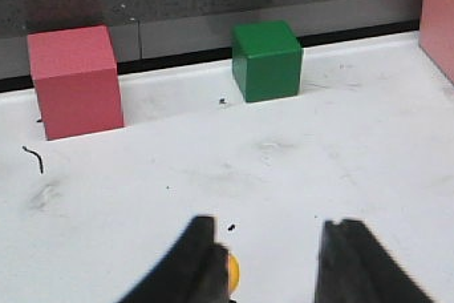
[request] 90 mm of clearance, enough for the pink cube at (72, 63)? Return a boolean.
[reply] True
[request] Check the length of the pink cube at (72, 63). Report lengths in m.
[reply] Best guess, 0.082 m.
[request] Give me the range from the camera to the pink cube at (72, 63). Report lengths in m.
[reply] The pink cube at (72, 63) sits about 0.480 m away.
